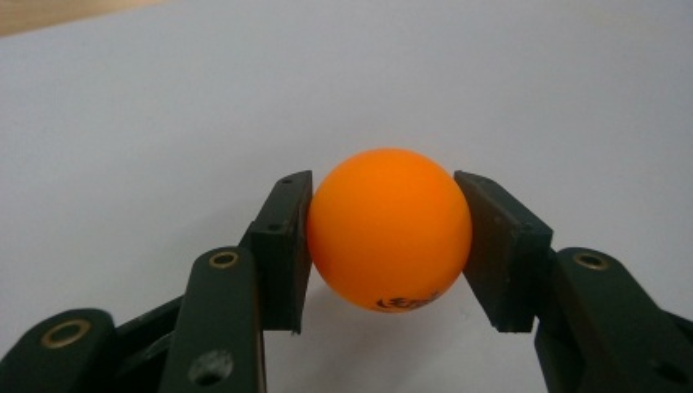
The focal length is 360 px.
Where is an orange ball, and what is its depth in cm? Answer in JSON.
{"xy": [388, 228], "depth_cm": 7.9}
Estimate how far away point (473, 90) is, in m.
0.21
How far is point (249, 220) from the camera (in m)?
0.14
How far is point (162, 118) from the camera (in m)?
0.17
